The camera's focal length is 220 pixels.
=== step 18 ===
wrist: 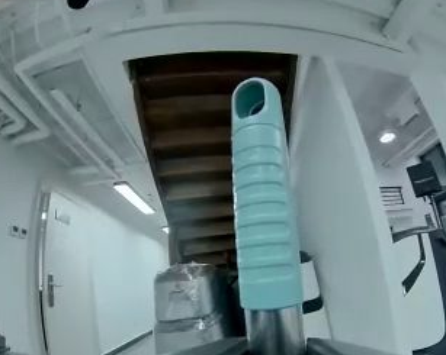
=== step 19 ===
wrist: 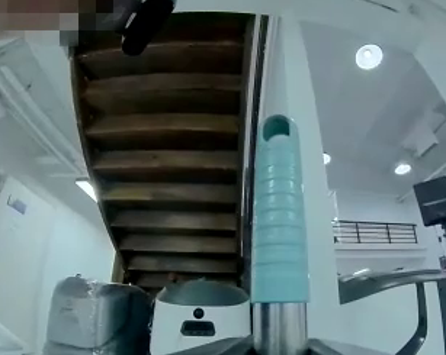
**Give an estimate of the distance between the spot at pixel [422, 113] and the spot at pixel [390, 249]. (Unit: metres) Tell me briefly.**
Somewhere around 4.14 metres.

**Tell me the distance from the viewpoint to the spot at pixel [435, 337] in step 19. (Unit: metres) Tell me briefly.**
It's roughly 0.38 metres from the lens.

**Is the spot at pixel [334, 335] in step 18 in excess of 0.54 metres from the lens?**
yes

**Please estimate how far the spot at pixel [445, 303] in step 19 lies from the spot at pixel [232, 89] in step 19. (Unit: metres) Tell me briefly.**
About 1.60 metres.

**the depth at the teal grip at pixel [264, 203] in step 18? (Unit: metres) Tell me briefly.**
Depth: 0.09 metres.

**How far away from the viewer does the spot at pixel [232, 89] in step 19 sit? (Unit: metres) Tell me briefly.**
The spot at pixel [232, 89] in step 19 sits about 1.44 metres away.

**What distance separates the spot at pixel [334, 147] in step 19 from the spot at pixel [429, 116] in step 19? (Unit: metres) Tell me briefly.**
2.72 metres

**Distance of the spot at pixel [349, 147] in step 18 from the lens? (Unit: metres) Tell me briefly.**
Somewhere near 1.14 metres.

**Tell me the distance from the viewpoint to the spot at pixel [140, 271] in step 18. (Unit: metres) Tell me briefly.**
Roughly 4.09 metres.

